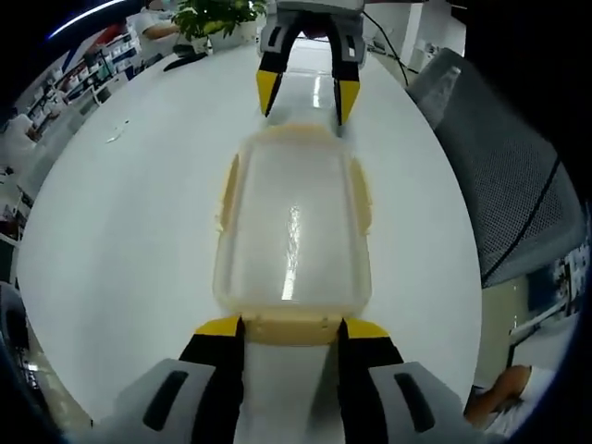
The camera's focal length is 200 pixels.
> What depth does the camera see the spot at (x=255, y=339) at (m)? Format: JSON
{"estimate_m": 0.107}
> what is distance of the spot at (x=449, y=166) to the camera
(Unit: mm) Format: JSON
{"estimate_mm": 195}
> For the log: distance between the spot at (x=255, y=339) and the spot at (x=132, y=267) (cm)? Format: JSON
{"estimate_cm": 13.1}
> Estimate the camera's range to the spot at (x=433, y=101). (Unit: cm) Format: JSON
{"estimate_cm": 26.1}
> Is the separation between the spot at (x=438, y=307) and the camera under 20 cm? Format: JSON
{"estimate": true}
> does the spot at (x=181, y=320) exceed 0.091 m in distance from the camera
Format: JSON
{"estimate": true}
